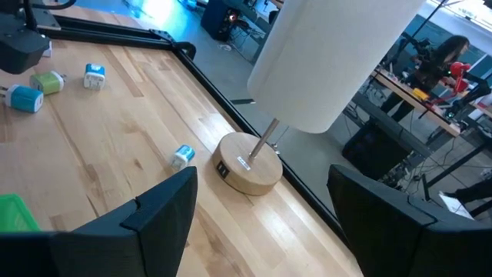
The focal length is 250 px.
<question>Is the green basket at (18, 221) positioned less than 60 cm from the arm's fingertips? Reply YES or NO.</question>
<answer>YES</answer>
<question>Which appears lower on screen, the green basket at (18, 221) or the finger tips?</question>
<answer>the green basket at (18, 221)</answer>
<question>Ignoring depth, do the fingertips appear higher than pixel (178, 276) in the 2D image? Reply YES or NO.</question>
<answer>YES</answer>
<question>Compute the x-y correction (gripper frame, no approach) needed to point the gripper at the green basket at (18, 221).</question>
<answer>left by 22.9 cm, down by 10.5 cm</answer>
